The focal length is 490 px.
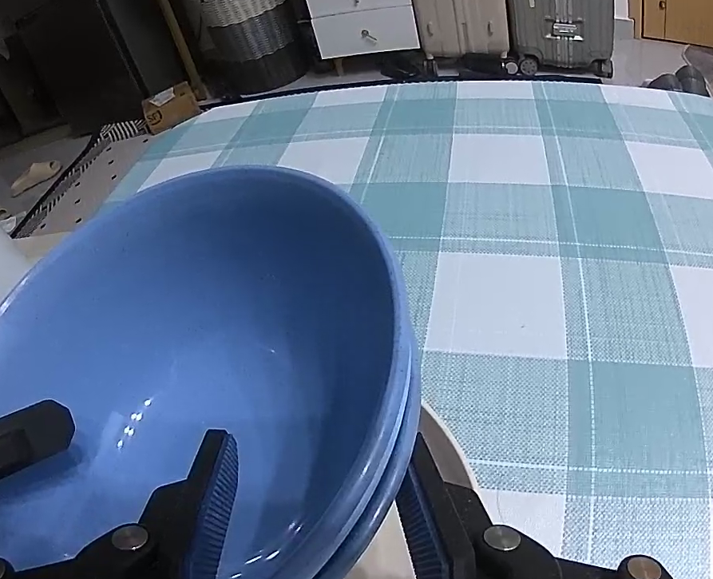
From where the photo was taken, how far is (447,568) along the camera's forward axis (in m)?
0.07

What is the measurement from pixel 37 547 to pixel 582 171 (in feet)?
1.44

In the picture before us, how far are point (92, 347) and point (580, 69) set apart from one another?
1892 mm

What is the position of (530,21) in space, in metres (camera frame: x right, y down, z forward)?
(0.635, -0.956, 1.482)

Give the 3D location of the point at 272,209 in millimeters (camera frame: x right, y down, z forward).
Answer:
(-30, -29, 175)

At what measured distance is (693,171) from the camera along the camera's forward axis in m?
0.35

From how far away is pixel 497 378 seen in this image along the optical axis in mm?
265

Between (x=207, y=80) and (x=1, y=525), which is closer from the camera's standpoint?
(x=1, y=525)

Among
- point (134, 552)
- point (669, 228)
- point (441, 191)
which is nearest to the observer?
point (134, 552)

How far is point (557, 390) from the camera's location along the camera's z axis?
0.25 metres

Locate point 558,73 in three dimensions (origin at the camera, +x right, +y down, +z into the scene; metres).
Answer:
(0.761, -0.806, 1.589)

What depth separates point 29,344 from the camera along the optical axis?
173 mm

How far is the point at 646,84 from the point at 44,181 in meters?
2.56

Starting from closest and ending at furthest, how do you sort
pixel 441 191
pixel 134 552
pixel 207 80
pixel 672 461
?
pixel 134 552
pixel 672 461
pixel 441 191
pixel 207 80

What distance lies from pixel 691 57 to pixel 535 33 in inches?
35.51

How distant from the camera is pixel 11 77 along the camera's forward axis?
201.4 centimetres

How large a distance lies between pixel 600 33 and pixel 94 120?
7.467 feet

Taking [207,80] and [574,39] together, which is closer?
[574,39]

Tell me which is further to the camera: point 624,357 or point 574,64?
point 574,64

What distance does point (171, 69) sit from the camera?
203.7 centimetres

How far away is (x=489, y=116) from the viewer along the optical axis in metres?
0.46

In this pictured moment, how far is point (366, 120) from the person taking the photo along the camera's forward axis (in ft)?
1.65

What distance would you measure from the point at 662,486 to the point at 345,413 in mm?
180
